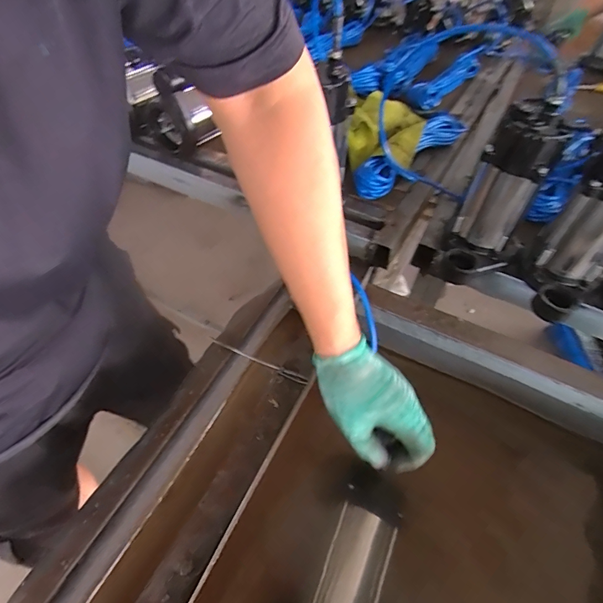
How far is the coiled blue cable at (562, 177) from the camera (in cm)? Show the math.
Opposite edges: (593, 131), (535, 223)
Physical span ≈ 21.1 cm
Apparent span = √((593 − 535)² + (223 − 131)²) = 109 px
Focal length ≈ 390 px
Depth = focal length × physical span / apparent span = 390 × 21.1 / 109 = 75.5 cm
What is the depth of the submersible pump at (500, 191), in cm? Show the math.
Opposite edges: (548, 100), (454, 283)
Physical span ≈ 31.1 cm
Apparent span = √((548 − 454)² + (283 − 100)²) = 206 px
Depth = focal length × physical span / apparent span = 390 × 31.1 / 206 = 58.9 cm
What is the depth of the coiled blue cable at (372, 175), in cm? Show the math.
Opposite edges: (374, 156), (374, 200)
Physical span ≈ 8.6 cm
Apparent span = 200 − 156 = 44 px
Depth = focal length × physical span / apparent span = 390 × 8.6 / 44 = 76.2 cm
